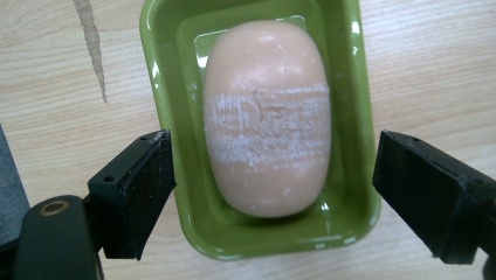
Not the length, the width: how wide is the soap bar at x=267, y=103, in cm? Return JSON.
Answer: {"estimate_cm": 5.6}
